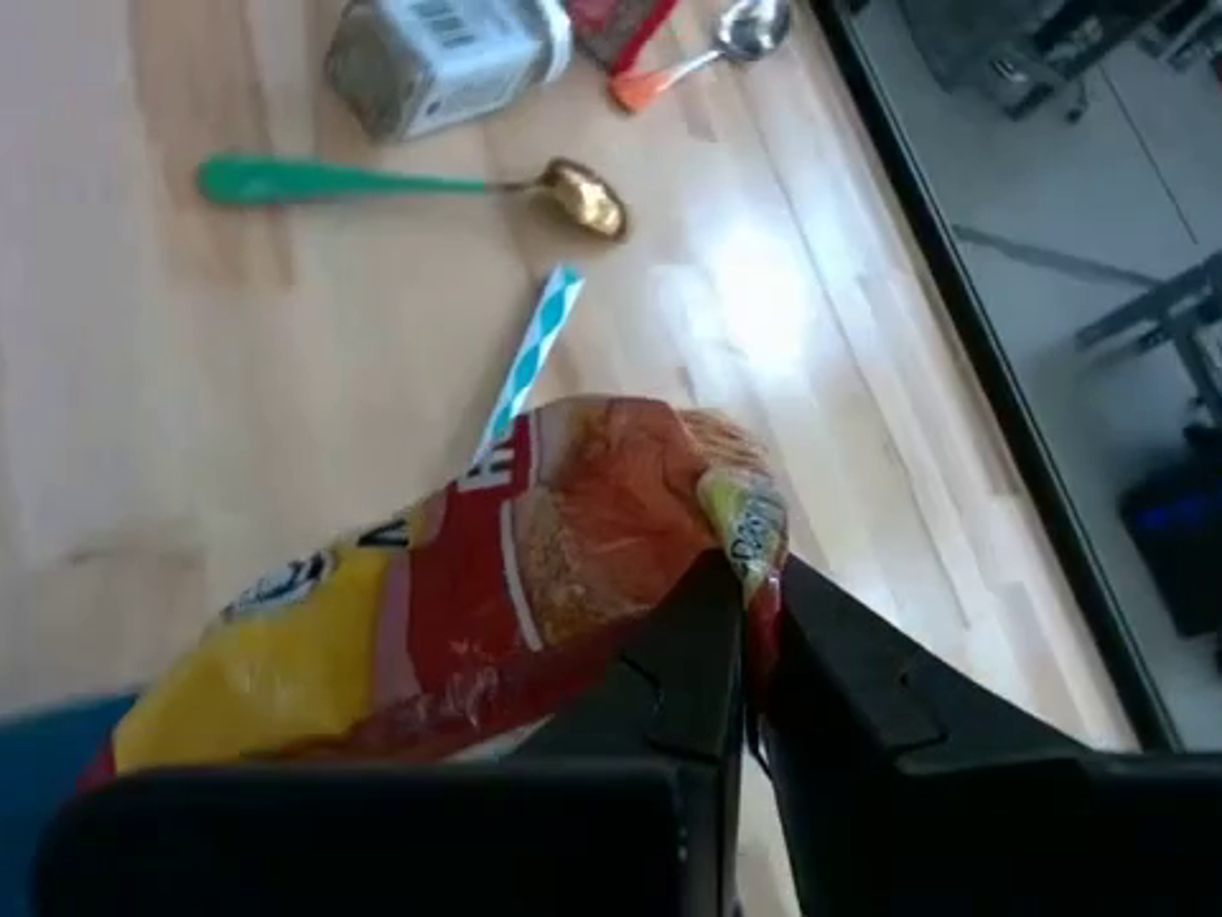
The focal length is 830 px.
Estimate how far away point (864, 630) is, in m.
0.08
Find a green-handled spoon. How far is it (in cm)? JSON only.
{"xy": [243, 179], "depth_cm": 29.9}
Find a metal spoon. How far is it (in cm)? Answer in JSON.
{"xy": [752, 42], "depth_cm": 55.3}
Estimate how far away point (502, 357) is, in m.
0.34
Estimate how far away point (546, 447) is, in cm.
12.9
